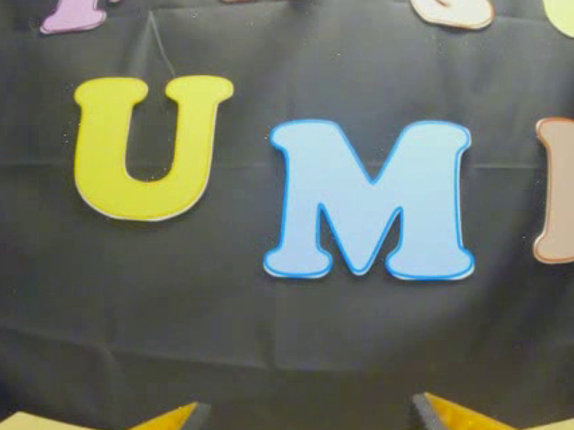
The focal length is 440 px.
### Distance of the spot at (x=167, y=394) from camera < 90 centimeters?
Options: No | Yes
Yes

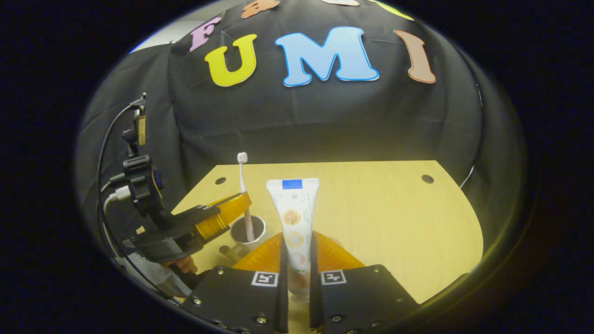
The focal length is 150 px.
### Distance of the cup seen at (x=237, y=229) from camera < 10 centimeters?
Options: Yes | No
No

